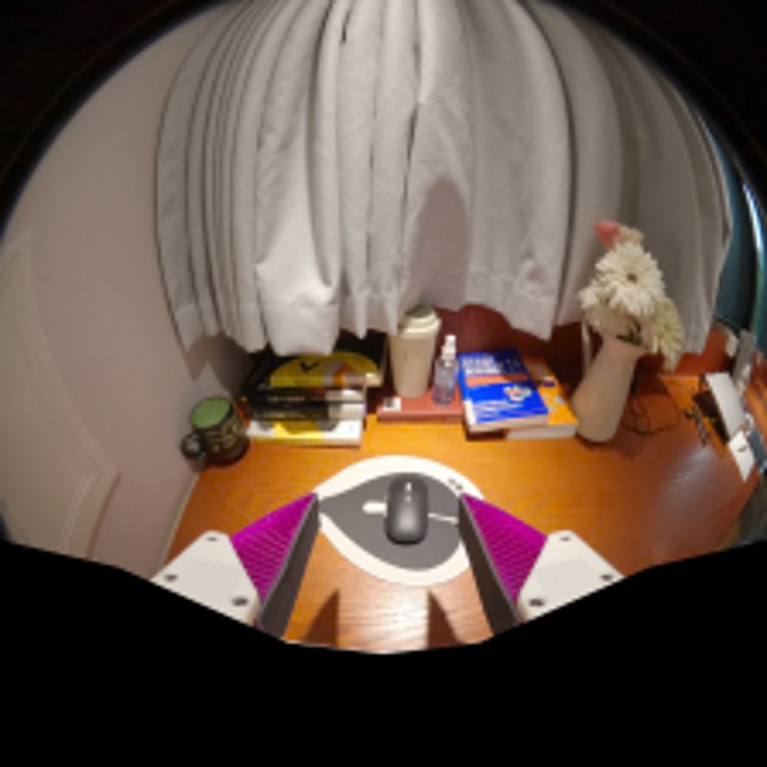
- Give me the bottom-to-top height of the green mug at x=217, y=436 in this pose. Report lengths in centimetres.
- Its top is 10 cm up.
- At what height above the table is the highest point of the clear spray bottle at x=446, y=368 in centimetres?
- Its top is 15 cm up.
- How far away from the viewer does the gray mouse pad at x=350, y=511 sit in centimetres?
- The gray mouse pad at x=350, y=511 sits about 41 cm away.
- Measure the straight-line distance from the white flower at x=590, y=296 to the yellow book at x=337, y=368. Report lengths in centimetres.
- It's about 45 cm.
